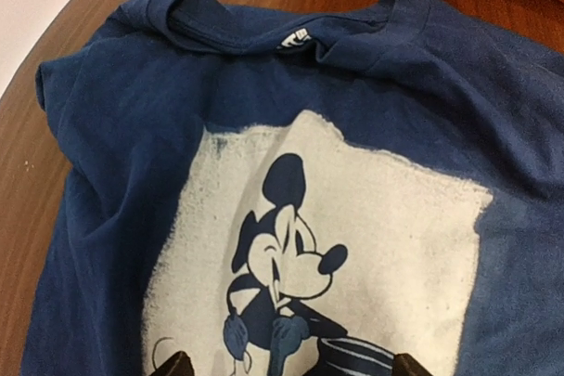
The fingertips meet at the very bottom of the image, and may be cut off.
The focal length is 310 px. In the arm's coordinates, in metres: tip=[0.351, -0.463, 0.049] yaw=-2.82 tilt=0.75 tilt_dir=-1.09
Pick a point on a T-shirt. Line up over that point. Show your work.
T-shirt: pixel (309, 198)
Going straight down, the gripper lands at: (304, 356)
Error right in the picture ≈ 0.003 m
Error up in the picture ≈ 0.070 m
Picture right, in the arm's axes = (cos(yaw), sin(yaw)) = (cos(-2.82), sin(-2.82)) = (-0.949, -0.316)
Picture up, in the arm's axes = (-sin(yaw), cos(yaw)) = (0.316, -0.949)
Move = error right × picture right + error up × picture up = 0.003 × (-0.949, -0.316) + 0.070 × (0.316, -0.949) = (0.019, -0.067) m
New position = tip + move = (0.351, -0.463) + (0.019, -0.067) = (0.370, -0.530) m
Distance to move = √(0.019² + (-0.067)²) = 0.070 m
Lined up before moving (within 0.02 m)? 0.070 ≥ 0.02, so no
